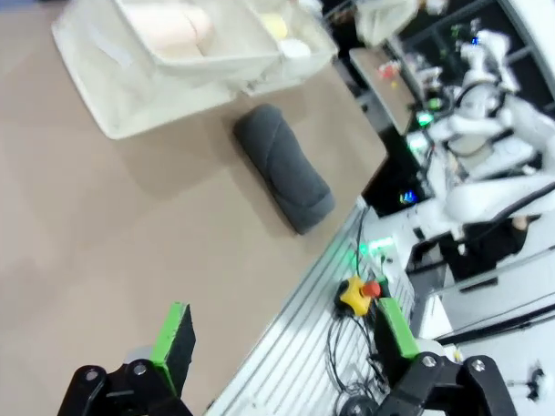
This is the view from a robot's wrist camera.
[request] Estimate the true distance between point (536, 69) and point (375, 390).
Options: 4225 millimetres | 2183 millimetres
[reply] 4225 millimetres
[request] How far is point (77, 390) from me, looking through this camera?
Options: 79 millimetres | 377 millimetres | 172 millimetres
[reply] 79 millimetres
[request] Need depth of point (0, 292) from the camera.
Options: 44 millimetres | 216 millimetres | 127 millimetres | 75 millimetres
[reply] 216 millimetres
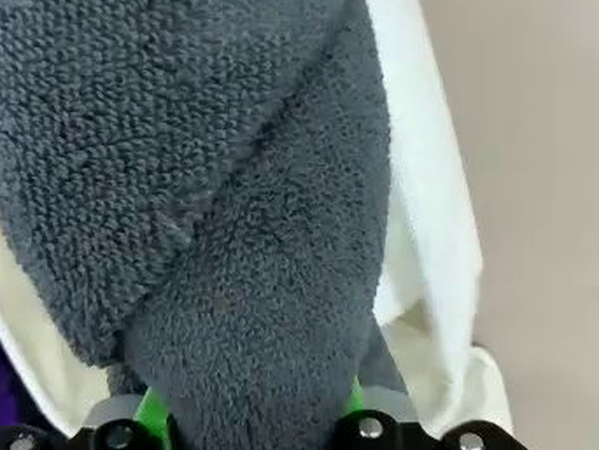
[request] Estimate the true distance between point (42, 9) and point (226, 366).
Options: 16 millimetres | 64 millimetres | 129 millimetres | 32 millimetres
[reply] 64 millimetres
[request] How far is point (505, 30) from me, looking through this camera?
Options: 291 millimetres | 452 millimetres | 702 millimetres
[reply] 291 millimetres
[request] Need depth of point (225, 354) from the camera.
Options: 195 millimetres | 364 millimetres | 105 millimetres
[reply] 105 millimetres
